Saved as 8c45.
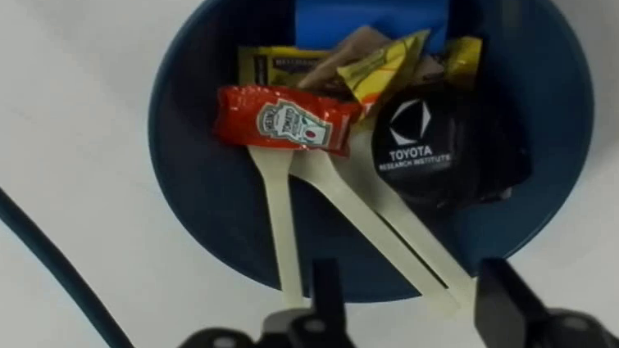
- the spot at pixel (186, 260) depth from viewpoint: 38 centimetres
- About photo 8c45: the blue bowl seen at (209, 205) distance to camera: 28 centimetres
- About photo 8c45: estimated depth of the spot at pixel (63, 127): 32 centimetres
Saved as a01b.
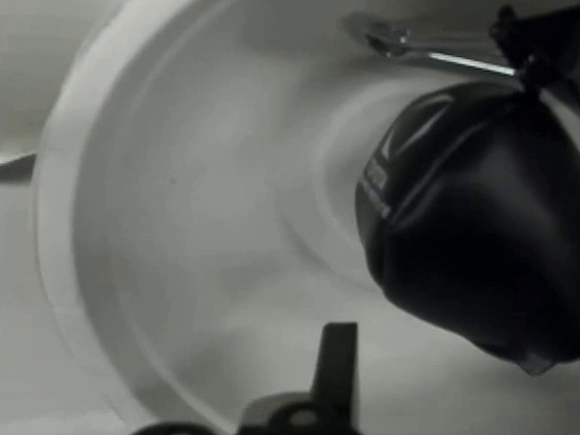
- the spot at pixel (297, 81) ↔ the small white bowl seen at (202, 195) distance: 4 centimetres
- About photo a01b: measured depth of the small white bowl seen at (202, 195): 19 centimetres
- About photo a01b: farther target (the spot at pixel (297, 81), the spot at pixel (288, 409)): the spot at pixel (297, 81)
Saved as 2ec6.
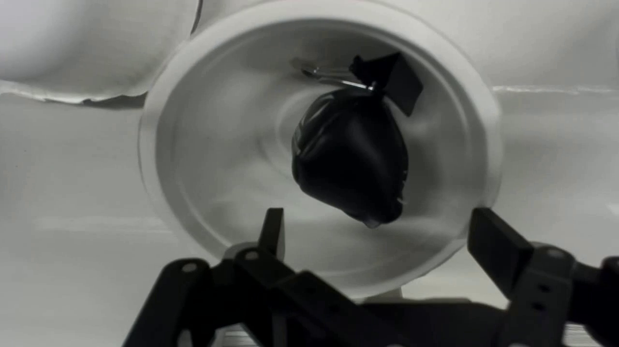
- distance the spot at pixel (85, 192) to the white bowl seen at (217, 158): 11 centimetres
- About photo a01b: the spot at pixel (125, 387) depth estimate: 17 centimetres
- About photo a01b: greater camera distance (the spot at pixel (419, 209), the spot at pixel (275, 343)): the spot at pixel (275, 343)
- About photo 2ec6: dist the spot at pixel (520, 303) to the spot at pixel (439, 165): 10 centimetres
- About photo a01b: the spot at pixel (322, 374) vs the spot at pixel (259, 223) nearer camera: the spot at pixel (322, 374)
